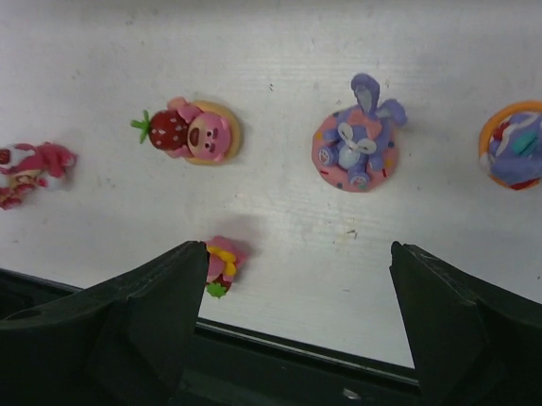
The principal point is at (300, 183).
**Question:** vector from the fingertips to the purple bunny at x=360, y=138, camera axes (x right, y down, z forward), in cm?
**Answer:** [4.1, -4.8, 8.7]

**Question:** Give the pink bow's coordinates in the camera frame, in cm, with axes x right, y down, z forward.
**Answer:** [3.5, -4.0, 22.6]

